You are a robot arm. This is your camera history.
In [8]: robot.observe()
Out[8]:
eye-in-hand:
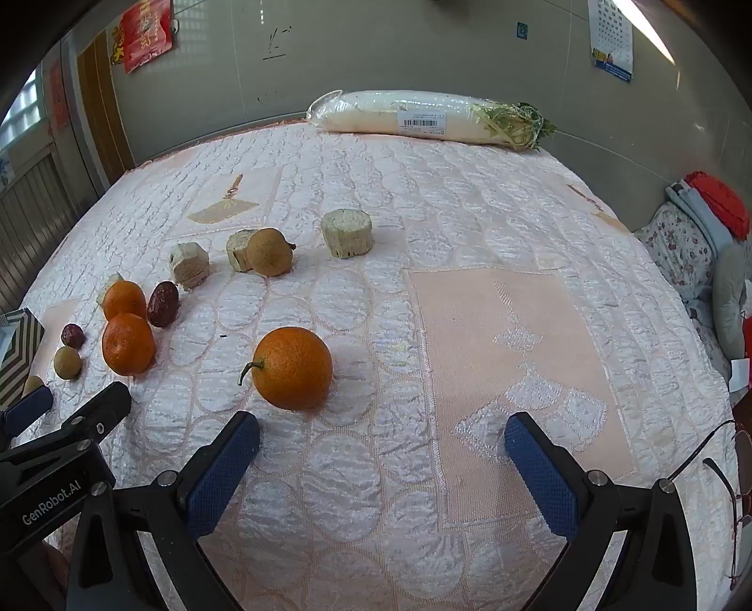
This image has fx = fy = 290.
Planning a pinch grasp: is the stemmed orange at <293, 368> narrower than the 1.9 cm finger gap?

no

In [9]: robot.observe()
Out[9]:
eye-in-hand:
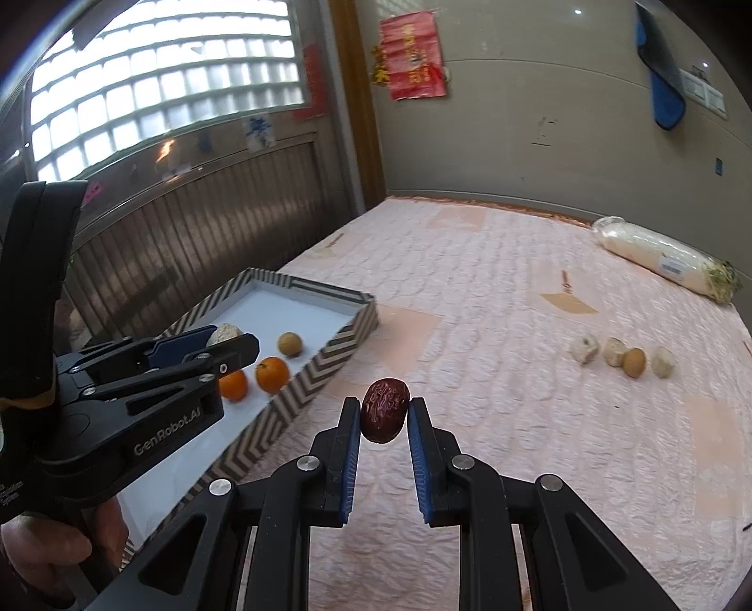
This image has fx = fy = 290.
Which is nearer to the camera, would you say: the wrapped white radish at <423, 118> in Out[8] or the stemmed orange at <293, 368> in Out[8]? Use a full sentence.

Between the wrapped white radish at <423, 118> in Out[8] and the stemmed orange at <293, 368> in Out[8], the one that comes first in depth is the stemmed orange.

